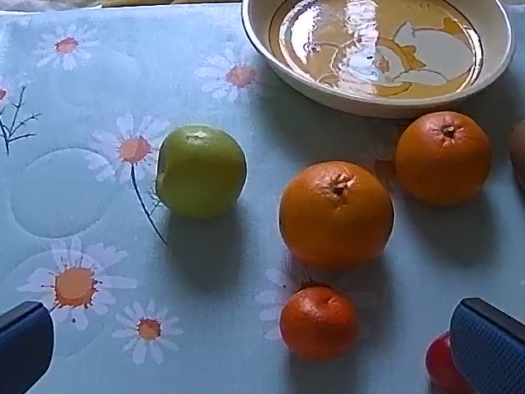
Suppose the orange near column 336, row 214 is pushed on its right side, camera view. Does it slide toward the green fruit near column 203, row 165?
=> Yes
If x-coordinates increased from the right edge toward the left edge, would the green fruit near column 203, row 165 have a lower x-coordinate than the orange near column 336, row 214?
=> No
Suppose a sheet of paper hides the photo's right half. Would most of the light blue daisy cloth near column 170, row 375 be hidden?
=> No
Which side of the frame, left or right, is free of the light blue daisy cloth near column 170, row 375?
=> Right
